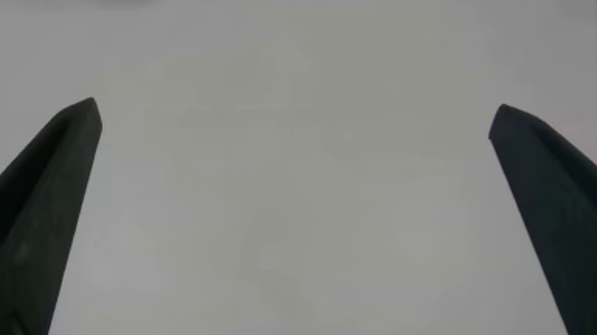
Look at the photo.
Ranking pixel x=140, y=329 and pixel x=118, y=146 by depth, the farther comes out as pixel x=118, y=146.
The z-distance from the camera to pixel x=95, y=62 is 14.7 in.
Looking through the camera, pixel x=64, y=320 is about 9.2 in away.
